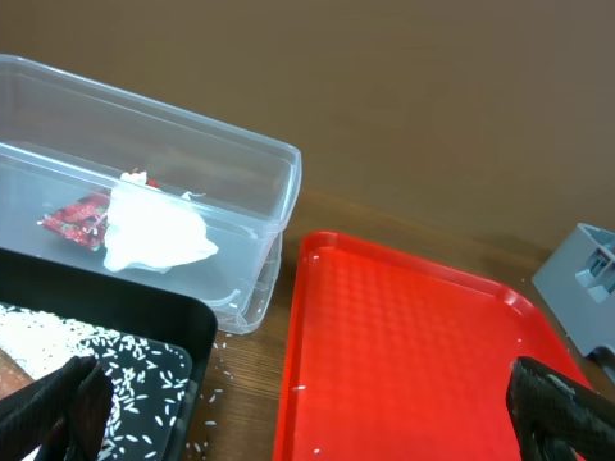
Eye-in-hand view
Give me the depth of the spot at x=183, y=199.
276 mm or so.
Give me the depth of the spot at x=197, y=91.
557 mm or so.
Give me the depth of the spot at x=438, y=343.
402 mm or so.
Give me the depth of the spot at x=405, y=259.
503 mm or so.
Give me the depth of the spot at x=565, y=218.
639 mm or so.
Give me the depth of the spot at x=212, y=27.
519 mm or so.
